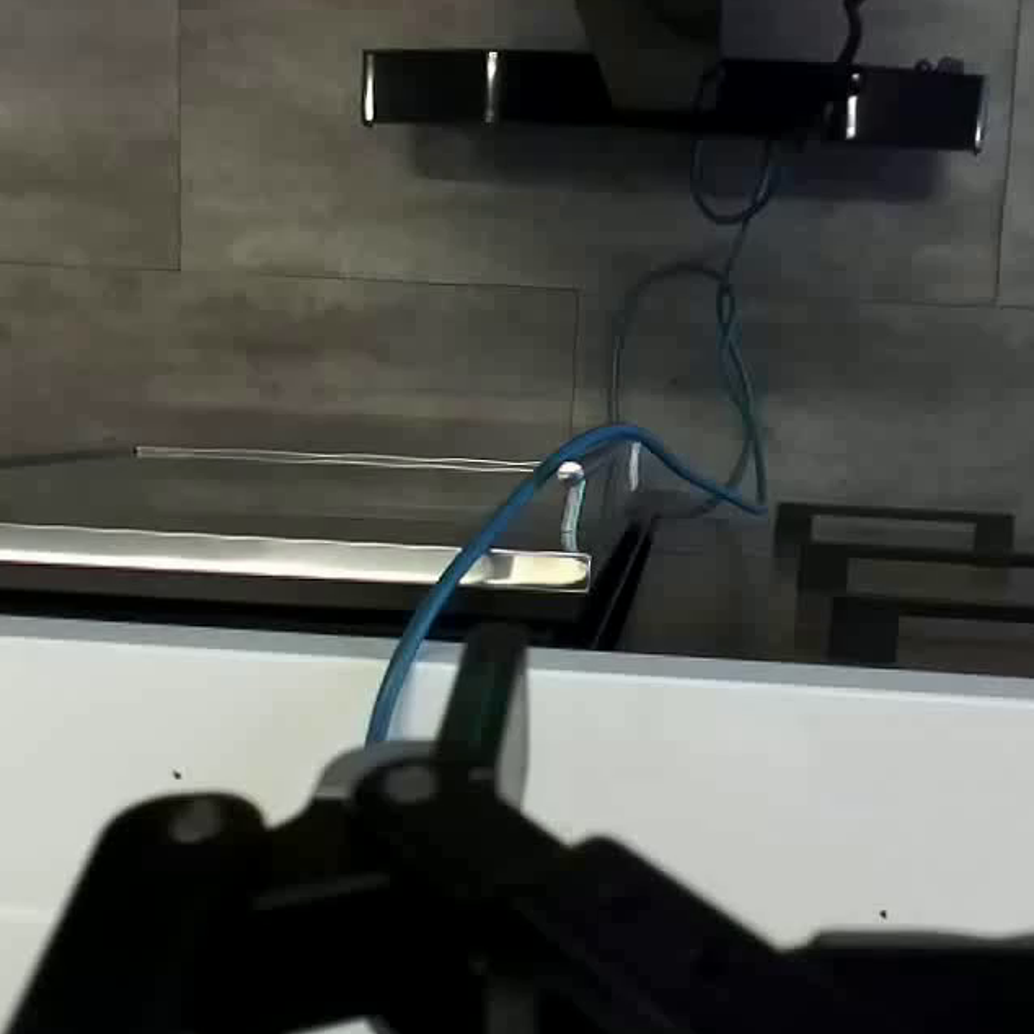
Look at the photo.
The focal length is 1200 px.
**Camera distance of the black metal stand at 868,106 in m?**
1.197 metres.

